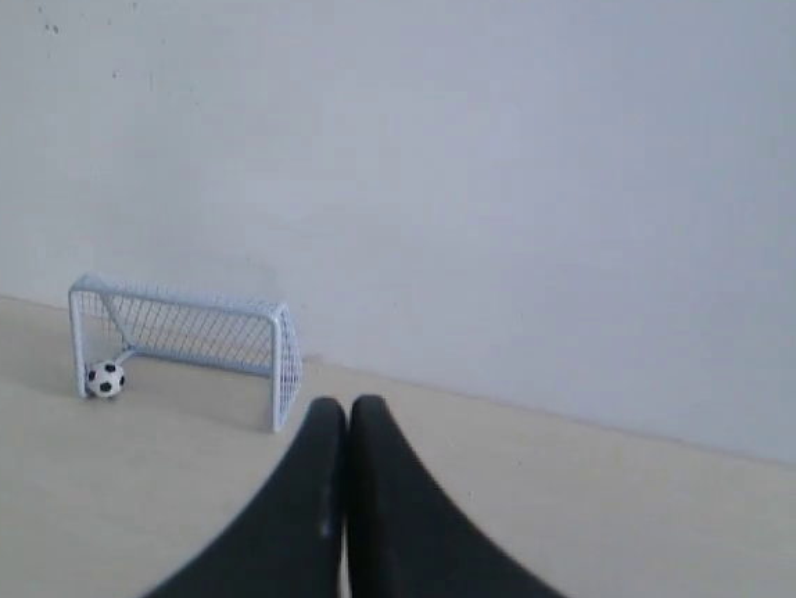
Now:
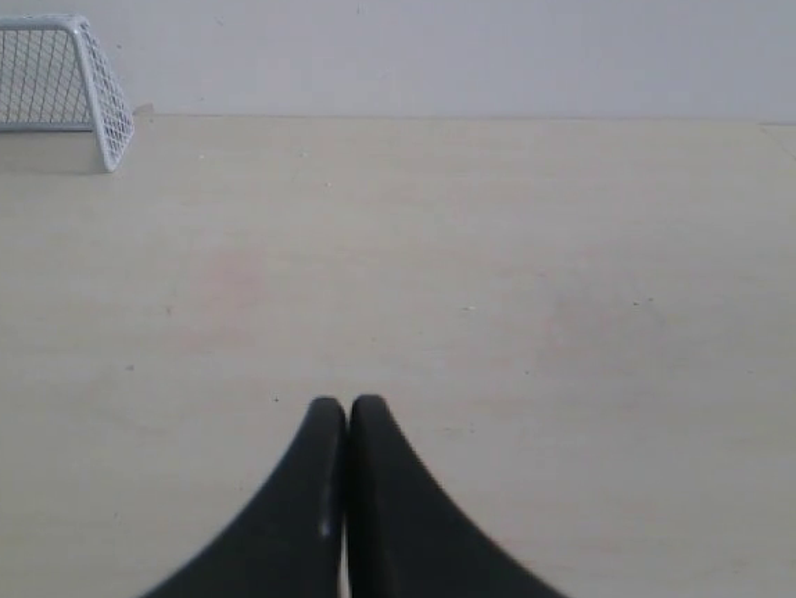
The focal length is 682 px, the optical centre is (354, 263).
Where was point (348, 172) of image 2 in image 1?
[493, 476]
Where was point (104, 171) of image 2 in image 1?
[271, 431]
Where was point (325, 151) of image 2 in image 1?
[472, 443]
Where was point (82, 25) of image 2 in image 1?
[282, 313]
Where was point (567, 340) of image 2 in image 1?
out of view
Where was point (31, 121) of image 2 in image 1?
[218, 359]
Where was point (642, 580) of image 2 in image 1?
out of view
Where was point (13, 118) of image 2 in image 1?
[203, 354]
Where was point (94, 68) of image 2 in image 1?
[284, 348]
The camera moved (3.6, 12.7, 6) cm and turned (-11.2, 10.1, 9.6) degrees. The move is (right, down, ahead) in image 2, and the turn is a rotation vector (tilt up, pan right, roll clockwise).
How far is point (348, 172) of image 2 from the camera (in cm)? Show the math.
Same point in image 1: (493, 476)
Lens distortion: small
Corrected for the turn = (493, 476) rotated by (11.2, -10.1, -9.6) degrees = (389, 319)
Disparity in y = 319 - 172 = 147 px
Pixels from centre = 319 - 263 = 56 px
Depth = (focal length · move down - pixels from centre · move ahead) / disparity = (682 · 12.7 - 56 · 6) / 147 = (8661.4 - 336) / 147 = 8325.4 / 147 = 56.6 cm
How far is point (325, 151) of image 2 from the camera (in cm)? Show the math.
Same point in image 1: (472, 443)
Lens distortion: small
Corrected for the turn = (472, 443) rotated by (11.2, -10.1, -9.6) degrees = (365, 293)
Disparity in y = 293 - 151 = 142 px
Pixels from centre = 293 - 263 = 30 px
Depth = (focal length · move down - pixels from centre · move ahead) / disparity = (682 · 12.7 - 30 · 6) / 142 = (8661.4 - 180) / 142 = 8481.4 / 142 = 59.7 cm
